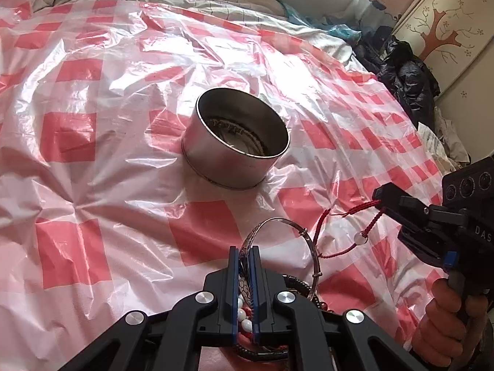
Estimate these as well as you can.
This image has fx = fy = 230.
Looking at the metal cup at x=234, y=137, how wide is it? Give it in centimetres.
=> Close to 8.2cm.
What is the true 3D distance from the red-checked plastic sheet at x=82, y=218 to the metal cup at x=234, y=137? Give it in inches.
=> ~7.0in
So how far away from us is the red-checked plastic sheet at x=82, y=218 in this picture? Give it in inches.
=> Close to 5.6in.
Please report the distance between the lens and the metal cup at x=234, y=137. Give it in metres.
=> Somewhere near 0.249m.
